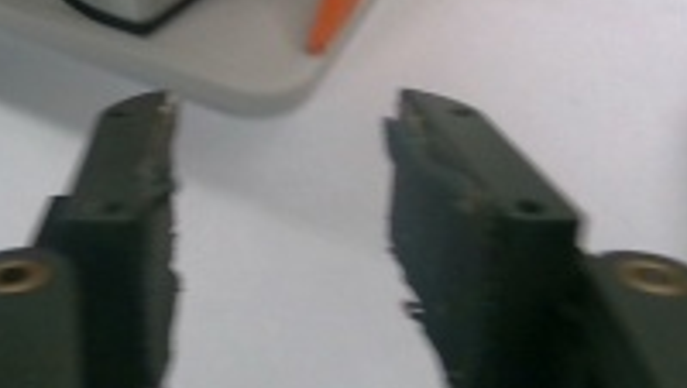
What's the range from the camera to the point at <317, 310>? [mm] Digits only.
219
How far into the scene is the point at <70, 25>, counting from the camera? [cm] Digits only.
27.4
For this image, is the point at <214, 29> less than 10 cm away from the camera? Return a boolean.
false
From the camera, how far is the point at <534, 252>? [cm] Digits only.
8.0
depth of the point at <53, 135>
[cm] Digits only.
25.1
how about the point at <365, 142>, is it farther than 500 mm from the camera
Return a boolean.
false
